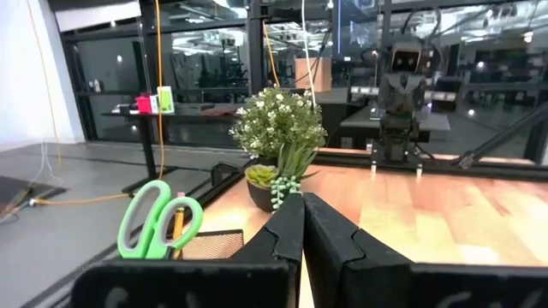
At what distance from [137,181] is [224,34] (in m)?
2.113

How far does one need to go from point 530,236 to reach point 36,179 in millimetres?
3947

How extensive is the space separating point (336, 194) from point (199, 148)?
358.3 centimetres

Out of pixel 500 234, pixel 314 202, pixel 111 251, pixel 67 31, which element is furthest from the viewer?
pixel 67 31

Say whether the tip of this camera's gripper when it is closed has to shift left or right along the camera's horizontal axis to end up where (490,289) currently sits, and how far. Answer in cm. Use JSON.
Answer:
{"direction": "right", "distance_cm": 1.7}

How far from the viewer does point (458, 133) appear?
3.140 meters

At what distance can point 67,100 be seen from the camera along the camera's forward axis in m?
4.048

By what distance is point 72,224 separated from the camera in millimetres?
2078

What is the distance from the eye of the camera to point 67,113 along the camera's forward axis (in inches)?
160.37

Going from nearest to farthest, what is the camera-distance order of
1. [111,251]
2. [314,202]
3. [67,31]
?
[314,202] < [111,251] < [67,31]

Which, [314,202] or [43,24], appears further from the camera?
[43,24]

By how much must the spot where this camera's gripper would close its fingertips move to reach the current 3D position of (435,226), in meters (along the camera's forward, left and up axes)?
(0.347, -0.253, -0.096)

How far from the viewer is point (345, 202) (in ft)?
1.810

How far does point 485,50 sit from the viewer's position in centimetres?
286.4

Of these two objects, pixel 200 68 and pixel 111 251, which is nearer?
pixel 111 251

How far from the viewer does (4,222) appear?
6.908ft

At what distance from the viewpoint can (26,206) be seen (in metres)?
2.373

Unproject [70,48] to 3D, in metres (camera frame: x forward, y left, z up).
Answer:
(3.978, 2.987, 1.573)

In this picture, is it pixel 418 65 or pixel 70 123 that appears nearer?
pixel 418 65

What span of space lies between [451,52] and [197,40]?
3.058 meters

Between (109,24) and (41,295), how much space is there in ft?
11.677

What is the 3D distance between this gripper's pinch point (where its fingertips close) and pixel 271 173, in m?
0.395

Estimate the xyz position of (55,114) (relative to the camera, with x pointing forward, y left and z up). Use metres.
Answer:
(3.960, 3.196, 0.614)

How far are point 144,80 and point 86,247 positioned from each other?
2726 mm

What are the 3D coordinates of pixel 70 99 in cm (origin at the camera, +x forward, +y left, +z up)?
(407.8, 306.1, 84.9)

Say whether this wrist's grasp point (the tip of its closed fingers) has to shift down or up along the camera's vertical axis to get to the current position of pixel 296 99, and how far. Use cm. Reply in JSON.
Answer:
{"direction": "up", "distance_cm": 13.1}

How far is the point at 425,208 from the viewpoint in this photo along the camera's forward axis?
0.514 metres
